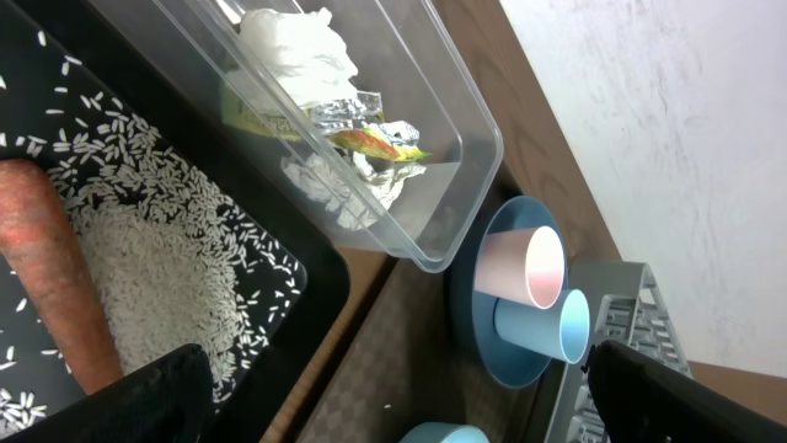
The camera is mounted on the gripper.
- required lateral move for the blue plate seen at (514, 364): right
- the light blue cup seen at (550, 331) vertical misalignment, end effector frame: down: 200 mm
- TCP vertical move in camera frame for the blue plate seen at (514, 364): down
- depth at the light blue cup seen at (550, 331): 397 mm
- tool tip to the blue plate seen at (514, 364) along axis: 259 mm
